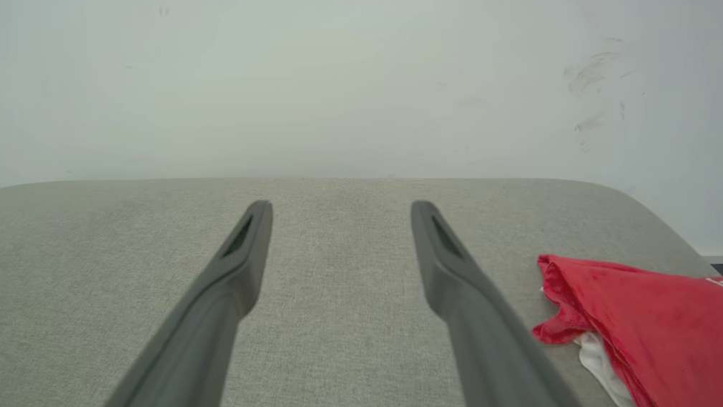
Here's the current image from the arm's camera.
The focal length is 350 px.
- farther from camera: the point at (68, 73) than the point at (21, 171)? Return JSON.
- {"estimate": false}
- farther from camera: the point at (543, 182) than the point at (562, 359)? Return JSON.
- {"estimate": true}
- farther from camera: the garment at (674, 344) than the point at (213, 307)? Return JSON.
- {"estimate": true}
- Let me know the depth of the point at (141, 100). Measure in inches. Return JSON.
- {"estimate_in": 26.2}
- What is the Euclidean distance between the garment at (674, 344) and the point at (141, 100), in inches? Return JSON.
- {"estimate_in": 33.1}
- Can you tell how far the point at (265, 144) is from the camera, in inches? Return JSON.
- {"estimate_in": 27.5}
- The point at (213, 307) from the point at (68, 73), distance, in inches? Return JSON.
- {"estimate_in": 33.8}
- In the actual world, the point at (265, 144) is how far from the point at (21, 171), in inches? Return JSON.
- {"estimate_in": 26.2}
